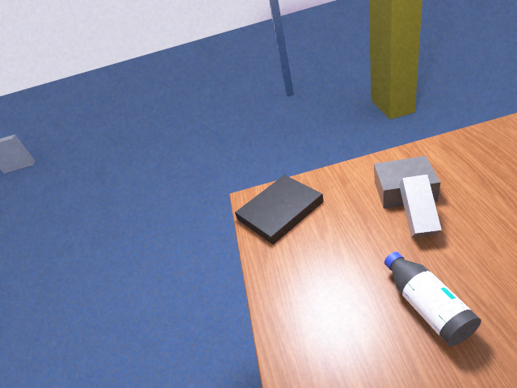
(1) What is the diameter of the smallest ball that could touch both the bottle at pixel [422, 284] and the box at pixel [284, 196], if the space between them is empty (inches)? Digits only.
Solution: 7.9
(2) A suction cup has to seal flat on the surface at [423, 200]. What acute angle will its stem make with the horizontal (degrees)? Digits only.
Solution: 59
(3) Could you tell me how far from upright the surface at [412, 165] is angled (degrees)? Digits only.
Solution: 90
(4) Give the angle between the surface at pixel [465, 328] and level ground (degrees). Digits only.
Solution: 89
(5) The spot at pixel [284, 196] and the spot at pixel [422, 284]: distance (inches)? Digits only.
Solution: 13.4
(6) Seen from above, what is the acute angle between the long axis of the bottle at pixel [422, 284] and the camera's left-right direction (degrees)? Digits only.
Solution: 67
